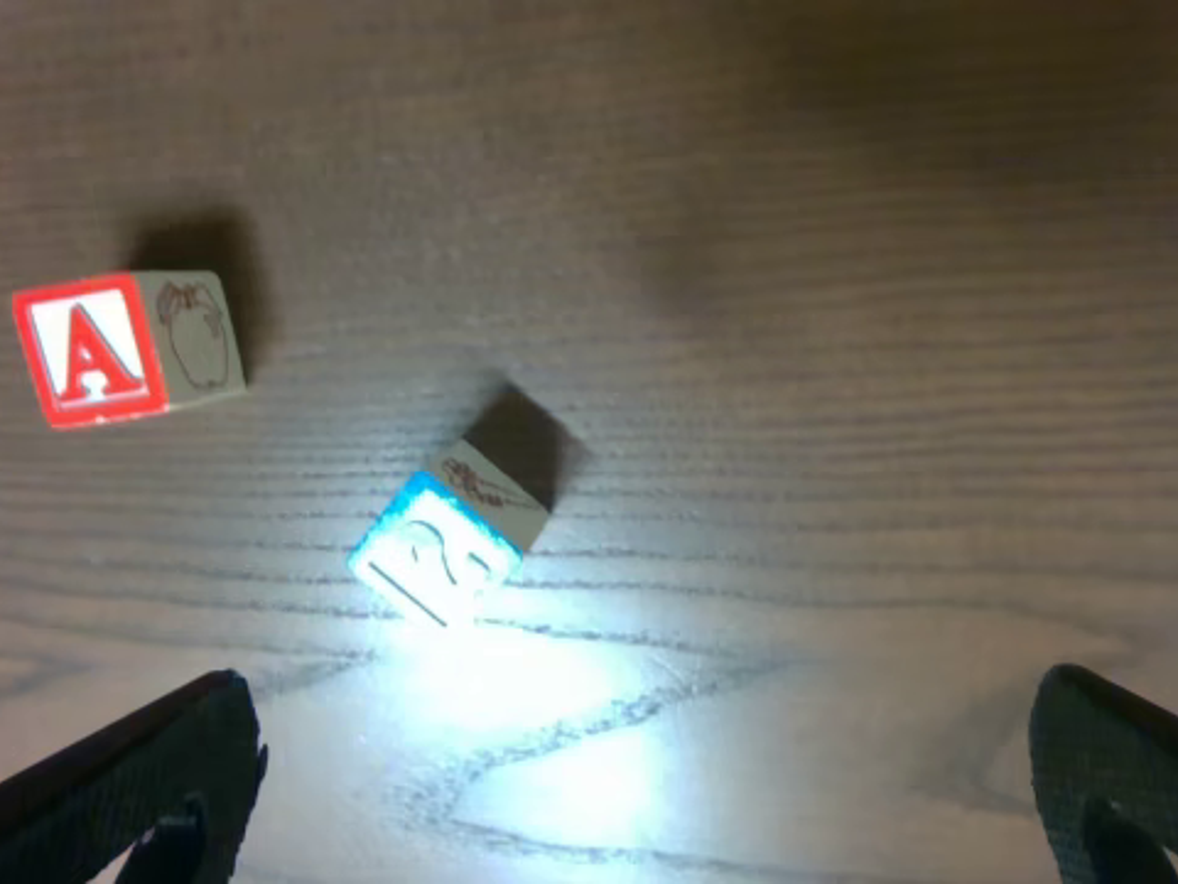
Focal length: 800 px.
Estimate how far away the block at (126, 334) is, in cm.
16.3
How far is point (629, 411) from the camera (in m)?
0.189
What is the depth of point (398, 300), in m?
0.188
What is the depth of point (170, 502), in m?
0.204
